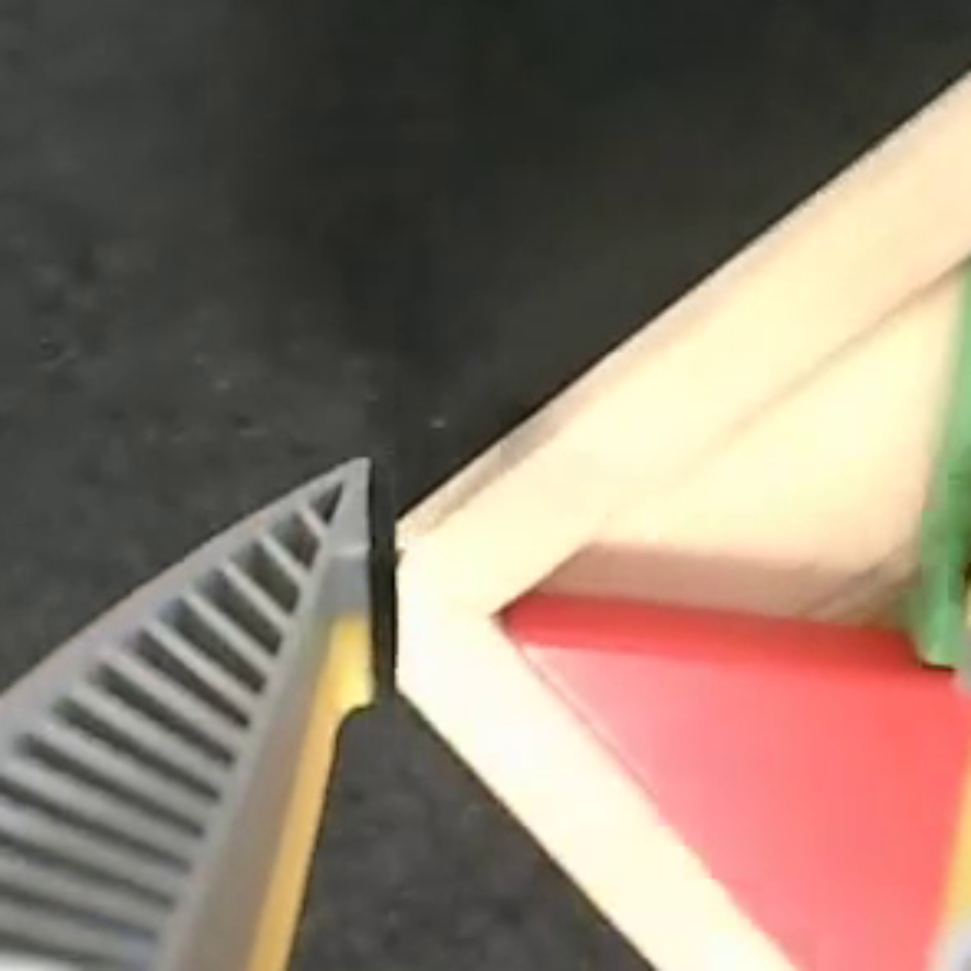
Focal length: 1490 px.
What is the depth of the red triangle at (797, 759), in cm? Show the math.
True span: about 2.6 cm
Edge pixels: (693, 853), (911, 658)
Span in pixels = sqrt((911 - 693)^2 + (853 - 658)^2) = 292 px
Depth = focal length * true span / span in pixels = 1490 * 2.6 / 292 = 13.3 cm
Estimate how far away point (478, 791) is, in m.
0.137
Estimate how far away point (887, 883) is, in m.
0.130
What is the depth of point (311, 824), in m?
0.108
